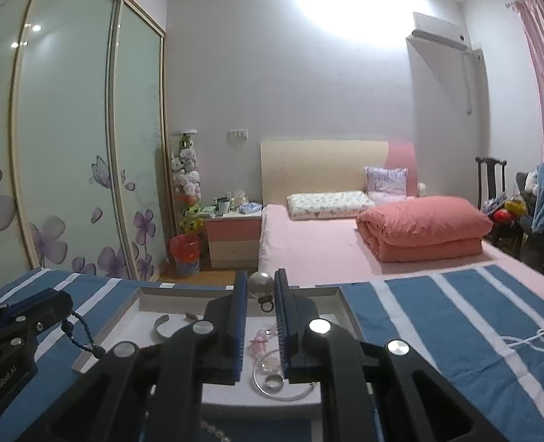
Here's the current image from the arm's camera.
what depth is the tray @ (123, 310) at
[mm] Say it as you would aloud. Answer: three hundred nineteen millimetres
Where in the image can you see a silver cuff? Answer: (162, 325)
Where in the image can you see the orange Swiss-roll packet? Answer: not in this picture
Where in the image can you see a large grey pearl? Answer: (260, 283)
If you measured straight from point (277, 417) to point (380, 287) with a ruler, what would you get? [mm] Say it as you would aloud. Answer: three hundred two millimetres
